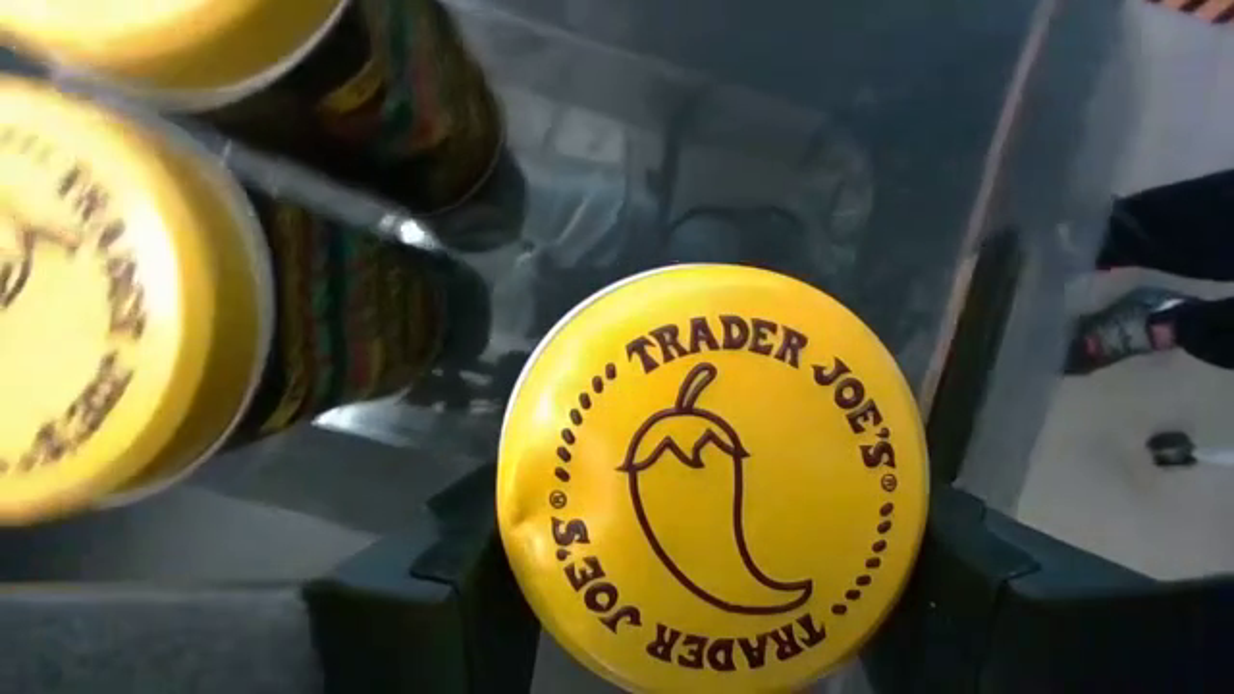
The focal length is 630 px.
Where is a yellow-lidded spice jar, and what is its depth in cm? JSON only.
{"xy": [714, 473], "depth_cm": 6.6}
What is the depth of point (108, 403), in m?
0.066
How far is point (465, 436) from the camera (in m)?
0.187
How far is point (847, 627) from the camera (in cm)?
6.7
